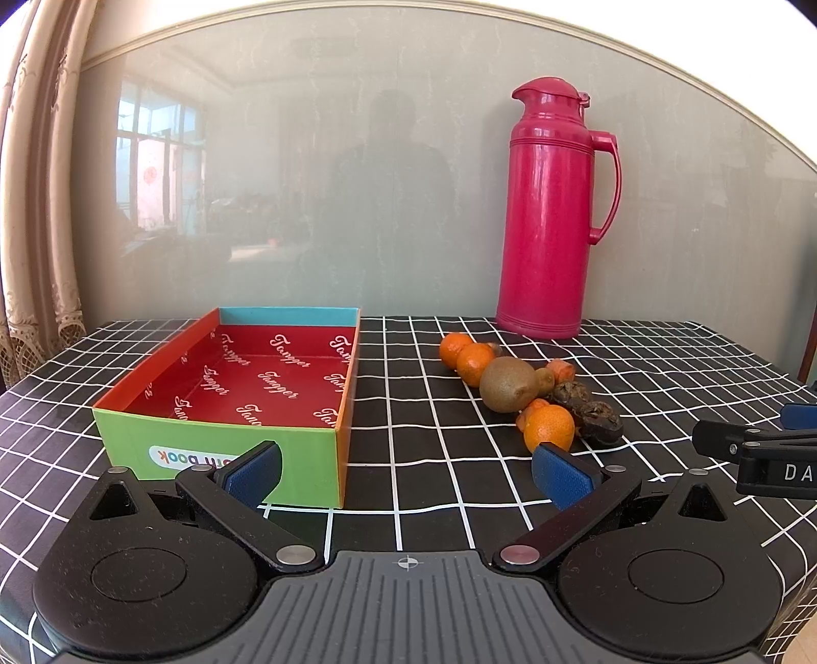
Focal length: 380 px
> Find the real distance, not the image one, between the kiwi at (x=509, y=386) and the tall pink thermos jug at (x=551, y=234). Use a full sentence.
A string stretched from the kiwi at (x=509, y=386) to the tall pink thermos jug at (x=551, y=234) would measure 11.3 inches.
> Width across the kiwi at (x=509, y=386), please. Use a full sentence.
The real-world width of the kiwi at (x=509, y=386) is close to 1.9 inches.
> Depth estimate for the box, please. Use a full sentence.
The estimated depth of the box from the camera is 14.3 inches.
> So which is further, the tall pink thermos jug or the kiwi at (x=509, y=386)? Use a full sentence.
From the camera's viewpoint, the farther of the tall pink thermos jug and the kiwi at (x=509, y=386) is the tall pink thermos jug.
